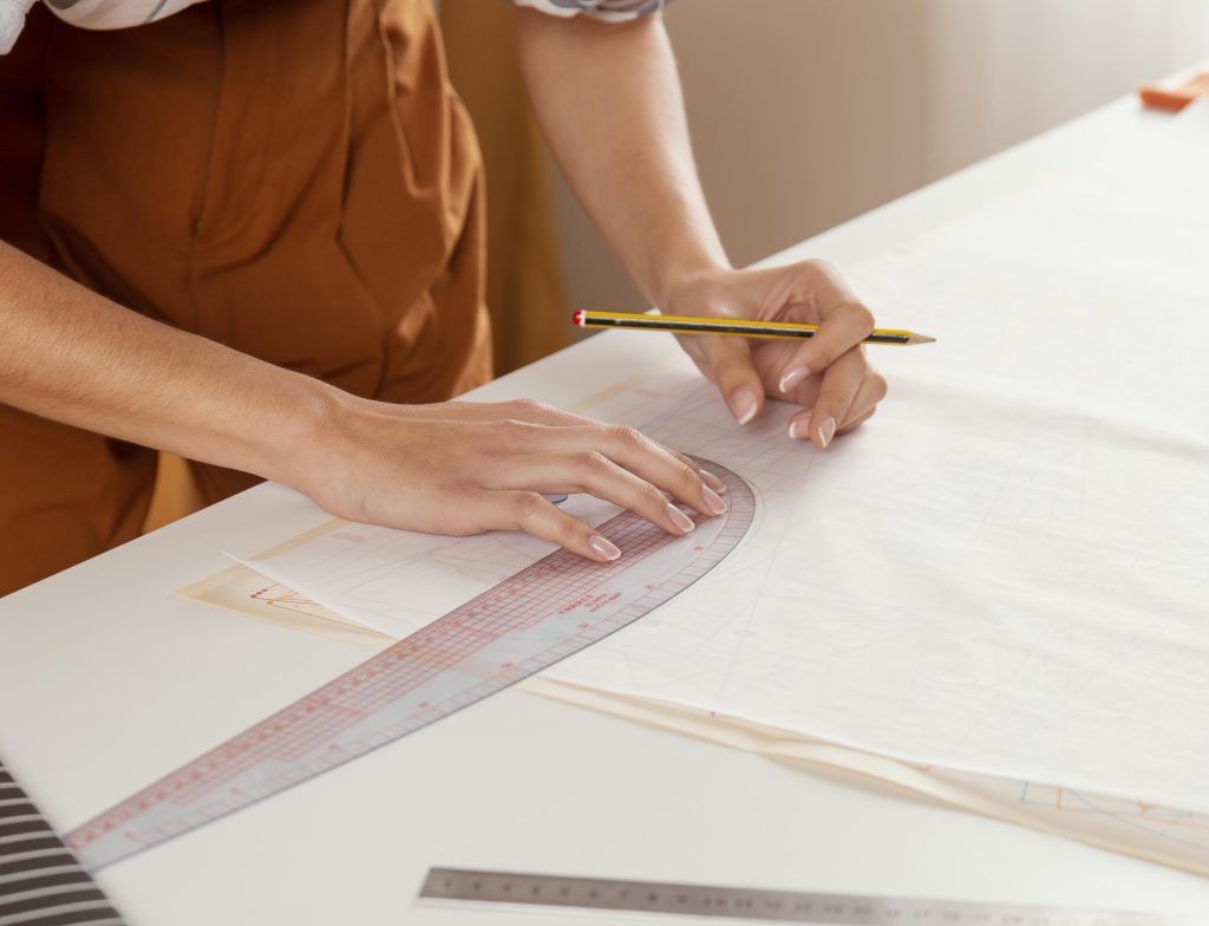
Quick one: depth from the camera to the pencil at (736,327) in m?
~0.944 m.
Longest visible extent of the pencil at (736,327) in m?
~0.165 m.
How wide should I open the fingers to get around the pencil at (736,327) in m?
~0.007 m.
